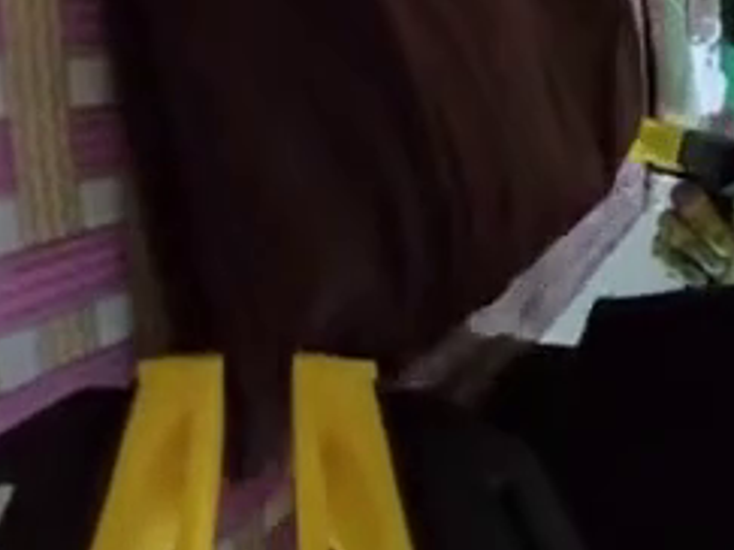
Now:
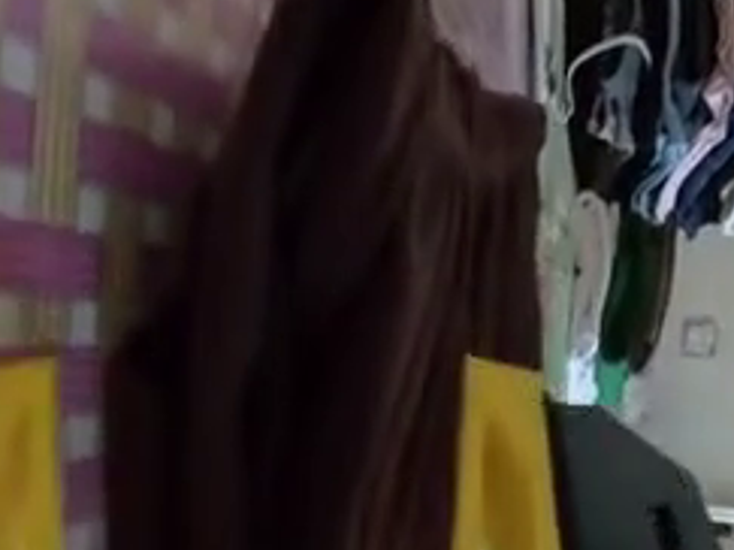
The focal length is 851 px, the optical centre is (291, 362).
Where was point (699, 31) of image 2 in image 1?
out of view
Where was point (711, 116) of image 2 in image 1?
out of view
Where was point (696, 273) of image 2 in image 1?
out of view
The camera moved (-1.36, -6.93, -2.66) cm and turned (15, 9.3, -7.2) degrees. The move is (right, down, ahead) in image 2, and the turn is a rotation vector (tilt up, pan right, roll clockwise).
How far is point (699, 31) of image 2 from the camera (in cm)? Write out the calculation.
Same point in image 1: out of view, so can't triangulate
Depth ≈ 106.5 cm
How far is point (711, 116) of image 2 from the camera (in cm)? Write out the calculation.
Same point in image 1: out of view, so can't triangulate
Depth ≈ 107.9 cm
